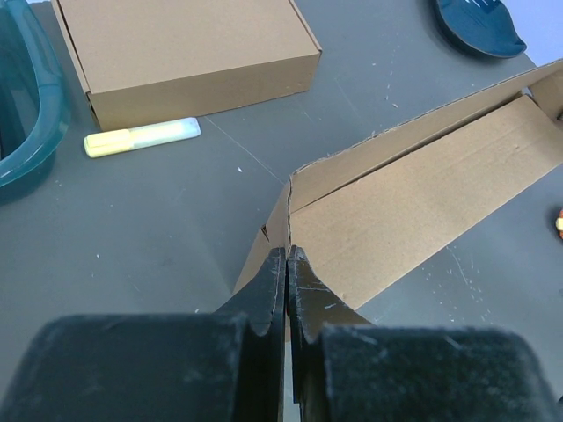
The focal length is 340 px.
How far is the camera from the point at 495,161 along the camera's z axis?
0.234m

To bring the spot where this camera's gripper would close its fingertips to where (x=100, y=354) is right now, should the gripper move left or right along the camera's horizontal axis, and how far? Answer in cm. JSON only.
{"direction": "left", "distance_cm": 1.8}

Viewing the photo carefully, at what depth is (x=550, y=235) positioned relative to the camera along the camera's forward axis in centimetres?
47.1

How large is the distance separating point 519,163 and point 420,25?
0.441 metres

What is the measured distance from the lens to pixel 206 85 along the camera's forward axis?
0.367m

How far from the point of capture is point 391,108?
1.589ft

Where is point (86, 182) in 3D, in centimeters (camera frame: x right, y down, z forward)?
(-20.2, -3.0, 34.4)

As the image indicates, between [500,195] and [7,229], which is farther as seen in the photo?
[7,229]

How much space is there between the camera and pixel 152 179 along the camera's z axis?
36.3cm

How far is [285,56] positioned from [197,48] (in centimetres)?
9.7

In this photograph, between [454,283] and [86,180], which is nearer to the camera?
[86,180]

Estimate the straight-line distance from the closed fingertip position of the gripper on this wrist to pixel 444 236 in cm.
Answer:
10.8

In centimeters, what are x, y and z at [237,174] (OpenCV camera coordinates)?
(-5.4, -4.2, 38.9)

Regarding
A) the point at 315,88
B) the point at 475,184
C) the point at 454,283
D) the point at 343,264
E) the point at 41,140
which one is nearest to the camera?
the point at 343,264

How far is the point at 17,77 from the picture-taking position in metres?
0.357

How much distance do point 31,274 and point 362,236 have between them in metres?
0.295

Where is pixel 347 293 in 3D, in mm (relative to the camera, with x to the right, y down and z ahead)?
(32, 42, 178)

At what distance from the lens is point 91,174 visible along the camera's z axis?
1.144 ft

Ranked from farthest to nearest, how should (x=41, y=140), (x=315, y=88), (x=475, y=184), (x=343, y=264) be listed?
(x=315, y=88), (x=41, y=140), (x=475, y=184), (x=343, y=264)

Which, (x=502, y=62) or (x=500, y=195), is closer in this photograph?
(x=500, y=195)

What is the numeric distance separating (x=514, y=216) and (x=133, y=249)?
1.583ft

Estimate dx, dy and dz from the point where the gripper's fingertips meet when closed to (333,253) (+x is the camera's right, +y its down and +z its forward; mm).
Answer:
(25, 3, 36)

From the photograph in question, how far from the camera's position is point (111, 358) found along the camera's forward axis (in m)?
0.032

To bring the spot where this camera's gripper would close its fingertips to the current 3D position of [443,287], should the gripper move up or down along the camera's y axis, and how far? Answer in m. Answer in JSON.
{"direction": "down", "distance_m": 0.069}

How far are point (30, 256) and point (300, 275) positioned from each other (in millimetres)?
310

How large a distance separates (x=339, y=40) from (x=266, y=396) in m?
0.541

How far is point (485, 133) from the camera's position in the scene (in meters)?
0.242
